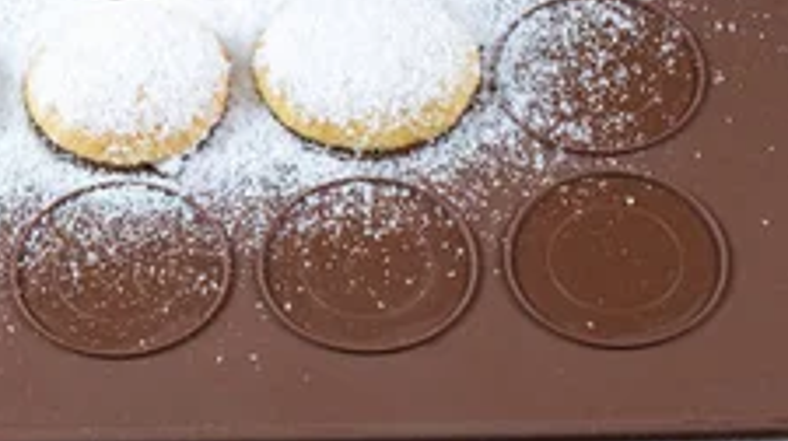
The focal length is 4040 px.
Query: Range to the round white cookie at (x=365, y=68) (mm)? A rough figure will do.
Result: Roughly 752 millimeters
